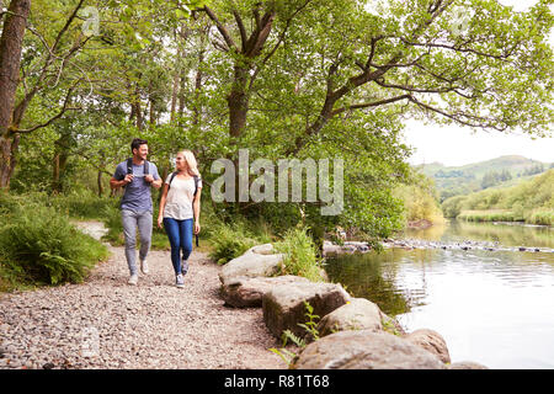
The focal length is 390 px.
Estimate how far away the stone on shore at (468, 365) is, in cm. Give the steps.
Edge pixels: (448, 366), (487, 367)
True size ≈ 28.7 cm
Size in pixels = √((487 - 448)² + (367 - 366)²) = 39 px
Depth = focal length × true size / size in pixels = 390 × 28.7 / 39 = 287.0 cm
